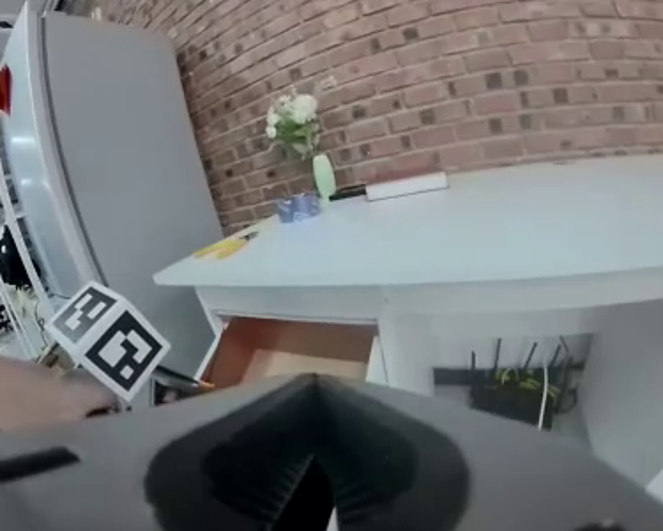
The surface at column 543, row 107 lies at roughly 50.8 cm from the camera.
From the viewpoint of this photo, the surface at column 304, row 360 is 46.1 cm away.
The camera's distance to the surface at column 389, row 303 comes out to 28.4 cm.
